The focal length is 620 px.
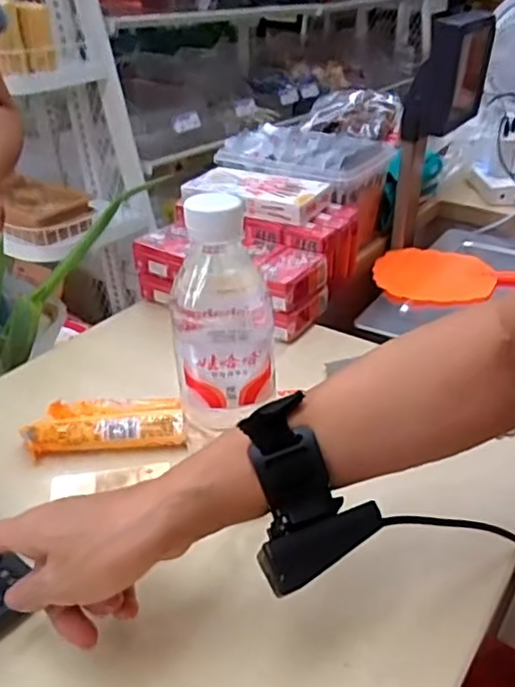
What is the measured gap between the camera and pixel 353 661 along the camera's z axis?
34.5cm

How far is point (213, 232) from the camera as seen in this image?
0.348 meters

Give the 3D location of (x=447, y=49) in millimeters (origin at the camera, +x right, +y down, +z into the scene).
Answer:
(220, -327, 725)

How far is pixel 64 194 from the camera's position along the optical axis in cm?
169.7

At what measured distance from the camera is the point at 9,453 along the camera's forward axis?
1.733ft

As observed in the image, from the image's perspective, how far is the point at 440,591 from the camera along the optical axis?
0.390 m

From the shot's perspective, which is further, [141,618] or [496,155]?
[496,155]

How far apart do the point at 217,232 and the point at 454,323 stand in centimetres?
13.8

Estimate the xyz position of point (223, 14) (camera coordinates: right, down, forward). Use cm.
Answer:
(-8.4, -93.3, 193.2)

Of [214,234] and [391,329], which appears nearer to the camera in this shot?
[214,234]

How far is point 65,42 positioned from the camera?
5.342ft

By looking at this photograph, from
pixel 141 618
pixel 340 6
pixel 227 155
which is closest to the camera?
pixel 141 618

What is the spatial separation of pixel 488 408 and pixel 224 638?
0.684 feet

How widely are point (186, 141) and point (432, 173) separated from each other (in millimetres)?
1213

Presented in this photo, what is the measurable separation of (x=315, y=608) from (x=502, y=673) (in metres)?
0.456

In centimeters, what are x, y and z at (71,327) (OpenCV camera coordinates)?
(-47.9, -2.9, 170.0)

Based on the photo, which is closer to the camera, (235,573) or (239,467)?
(239,467)

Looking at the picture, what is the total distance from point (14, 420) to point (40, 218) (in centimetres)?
109.3

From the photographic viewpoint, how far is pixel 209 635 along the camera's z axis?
36.2 centimetres

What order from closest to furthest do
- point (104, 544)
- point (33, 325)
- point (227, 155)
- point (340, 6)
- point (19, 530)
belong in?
point (104, 544), point (19, 530), point (33, 325), point (227, 155), point (340, 6)

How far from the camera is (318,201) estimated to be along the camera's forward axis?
2.340ft

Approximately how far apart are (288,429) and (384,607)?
15.7cm

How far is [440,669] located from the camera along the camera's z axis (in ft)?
1.118
